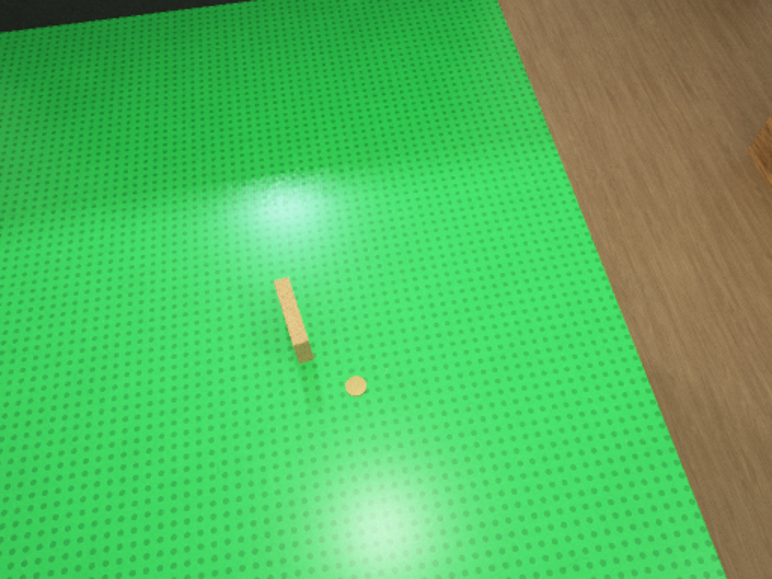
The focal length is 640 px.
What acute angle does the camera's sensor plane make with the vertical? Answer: 60 degrees
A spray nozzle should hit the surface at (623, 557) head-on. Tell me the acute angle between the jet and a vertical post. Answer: 0 degrees
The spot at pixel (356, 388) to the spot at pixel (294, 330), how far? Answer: 3 in
